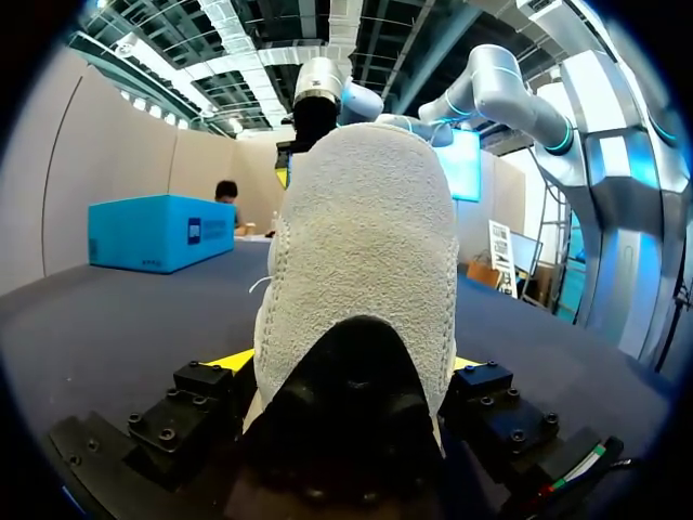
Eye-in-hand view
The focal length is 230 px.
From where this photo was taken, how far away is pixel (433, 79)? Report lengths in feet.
approximately 10.2 ft
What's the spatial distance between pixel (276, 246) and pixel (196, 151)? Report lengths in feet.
approximately 9.0 ft
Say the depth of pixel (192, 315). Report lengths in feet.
approximately 0.6 ft
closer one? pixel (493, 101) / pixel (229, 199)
pixel (493, 101)
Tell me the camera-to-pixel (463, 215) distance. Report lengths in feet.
approximately 6.6 ft
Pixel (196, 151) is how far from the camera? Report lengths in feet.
approximately 6.2 ft
